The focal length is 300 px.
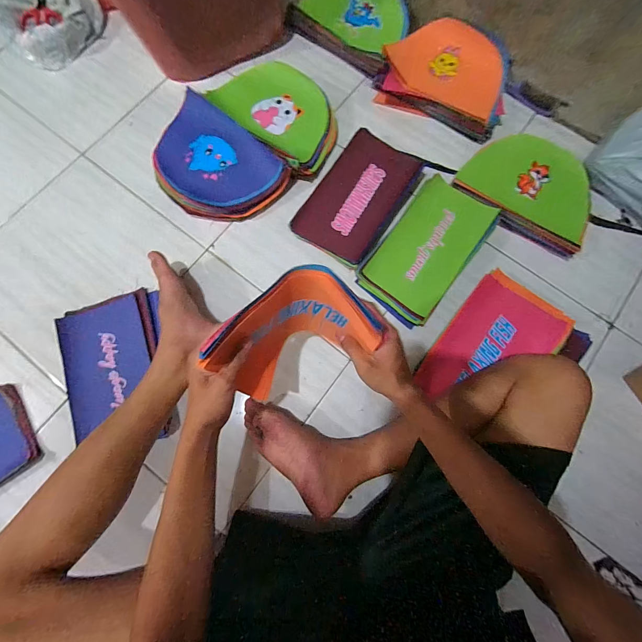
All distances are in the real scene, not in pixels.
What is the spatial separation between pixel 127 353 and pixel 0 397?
0.791ft

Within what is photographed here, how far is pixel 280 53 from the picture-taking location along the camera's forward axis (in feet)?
2.675

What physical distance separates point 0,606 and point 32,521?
8.5 centimetres

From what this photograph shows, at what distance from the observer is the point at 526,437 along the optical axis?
0.453 m

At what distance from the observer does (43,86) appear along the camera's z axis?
0.796 meters

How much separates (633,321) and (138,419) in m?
0.995

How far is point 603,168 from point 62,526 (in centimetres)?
117.4

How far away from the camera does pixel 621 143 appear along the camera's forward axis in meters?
0.624

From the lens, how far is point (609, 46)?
0.613 metres

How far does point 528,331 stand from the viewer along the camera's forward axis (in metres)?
0.605

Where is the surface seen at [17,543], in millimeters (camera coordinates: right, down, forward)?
(-391, 287, 394)

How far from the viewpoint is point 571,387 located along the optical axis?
45.7 centimetres

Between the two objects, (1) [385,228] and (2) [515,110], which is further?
(2) [515,110]

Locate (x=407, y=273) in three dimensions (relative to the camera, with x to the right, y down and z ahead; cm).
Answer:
(18.0, -9.8, 62.9)

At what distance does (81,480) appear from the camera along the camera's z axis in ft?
1.423

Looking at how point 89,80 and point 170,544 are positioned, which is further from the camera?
point 89,80

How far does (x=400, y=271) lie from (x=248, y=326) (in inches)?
14.54

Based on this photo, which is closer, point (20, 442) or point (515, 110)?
point (20, 442)

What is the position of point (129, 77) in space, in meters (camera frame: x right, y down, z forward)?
(-0.512, -0.652, 0.819)

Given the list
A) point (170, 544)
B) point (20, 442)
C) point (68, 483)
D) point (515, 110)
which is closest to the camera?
point (170, 544)

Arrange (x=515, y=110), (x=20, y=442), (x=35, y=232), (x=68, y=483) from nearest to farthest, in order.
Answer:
(x=68, y=483) < (x=20, y=442) < (x=35, y=232) < (x=515, y=110)

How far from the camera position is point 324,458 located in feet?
1.768

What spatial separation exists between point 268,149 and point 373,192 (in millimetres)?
253
